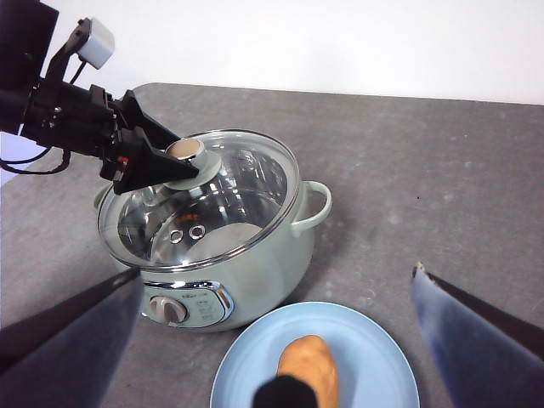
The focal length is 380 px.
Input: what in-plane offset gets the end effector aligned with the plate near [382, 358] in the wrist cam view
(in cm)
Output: Move 10.9 centimeters to the right and 22.4 centimeters down.
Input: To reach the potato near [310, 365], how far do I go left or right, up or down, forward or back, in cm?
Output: Move the gripper 3.0 centimeters to the right, 19.6 centimeters down and 16.1 centimeters forward.
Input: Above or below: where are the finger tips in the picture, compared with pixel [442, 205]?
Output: The finger tips appear below pixel [442, 205] in the picture.
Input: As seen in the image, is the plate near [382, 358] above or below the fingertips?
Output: The plate near [382, 358] appears below the fingertips in the image.
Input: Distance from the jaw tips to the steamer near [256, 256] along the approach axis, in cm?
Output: 22.5 centimeters or so.
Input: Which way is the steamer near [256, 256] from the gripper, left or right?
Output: The steamer near [256, 256]? left.
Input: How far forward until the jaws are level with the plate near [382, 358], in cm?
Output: Close to 19.9 centimeters.
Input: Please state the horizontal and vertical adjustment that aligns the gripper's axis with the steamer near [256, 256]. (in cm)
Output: The in-plane displacement from the gripper axis to the steamer near [256, 256] amounts to 2.2 centimeters to the left and 11.8 centimeters down.
